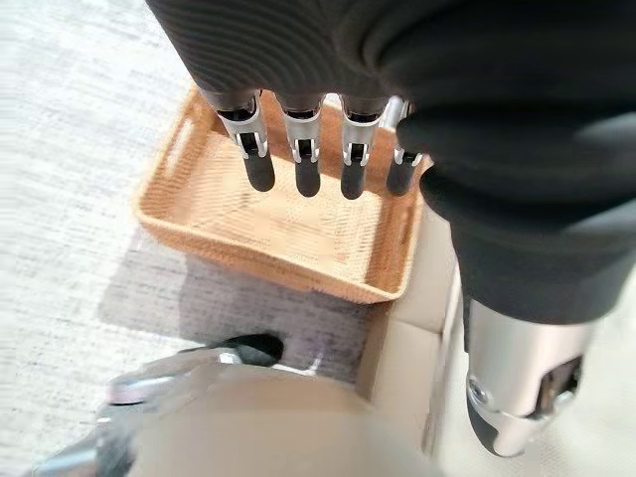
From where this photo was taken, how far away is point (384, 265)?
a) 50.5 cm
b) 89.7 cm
a) 50.5 cm

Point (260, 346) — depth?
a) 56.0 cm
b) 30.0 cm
a) 56.0 cm

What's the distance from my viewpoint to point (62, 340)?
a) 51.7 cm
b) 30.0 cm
a) 51.7 cm

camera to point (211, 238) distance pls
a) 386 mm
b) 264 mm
a) 386 mm

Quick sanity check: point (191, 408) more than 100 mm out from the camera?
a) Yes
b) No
a) Yes

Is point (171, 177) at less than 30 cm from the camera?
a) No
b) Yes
a) No

